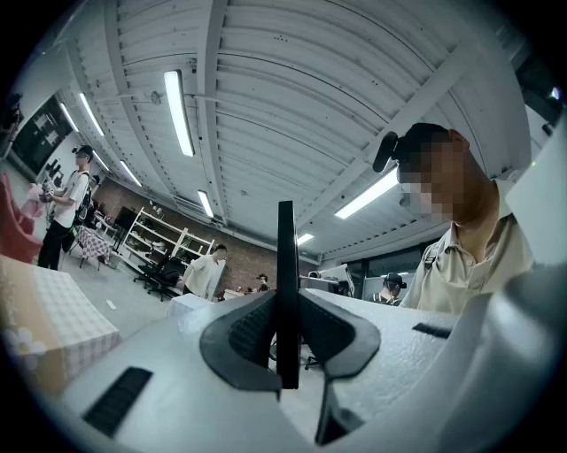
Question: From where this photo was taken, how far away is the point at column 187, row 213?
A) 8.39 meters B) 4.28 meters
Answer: B)

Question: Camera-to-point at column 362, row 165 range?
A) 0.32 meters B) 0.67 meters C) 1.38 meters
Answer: C)

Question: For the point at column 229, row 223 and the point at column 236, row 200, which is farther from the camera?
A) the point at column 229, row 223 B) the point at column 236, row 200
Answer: A)

